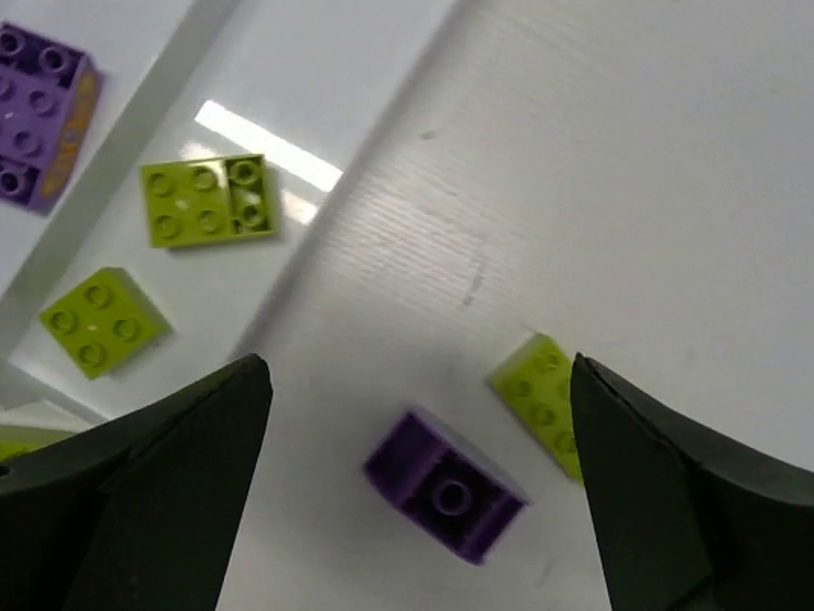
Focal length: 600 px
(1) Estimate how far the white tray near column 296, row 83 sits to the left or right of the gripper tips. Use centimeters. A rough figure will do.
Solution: left: 6
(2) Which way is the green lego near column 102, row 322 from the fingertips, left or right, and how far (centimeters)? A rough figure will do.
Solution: left: 12
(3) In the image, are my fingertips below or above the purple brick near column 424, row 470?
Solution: above
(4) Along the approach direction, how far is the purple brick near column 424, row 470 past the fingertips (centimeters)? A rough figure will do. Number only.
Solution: 1
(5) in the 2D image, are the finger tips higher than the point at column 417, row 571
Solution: yes
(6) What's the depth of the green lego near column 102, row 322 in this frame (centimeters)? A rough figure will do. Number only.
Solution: 23
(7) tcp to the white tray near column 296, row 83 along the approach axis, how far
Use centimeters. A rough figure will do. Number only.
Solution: 15
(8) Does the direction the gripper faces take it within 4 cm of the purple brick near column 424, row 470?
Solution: no
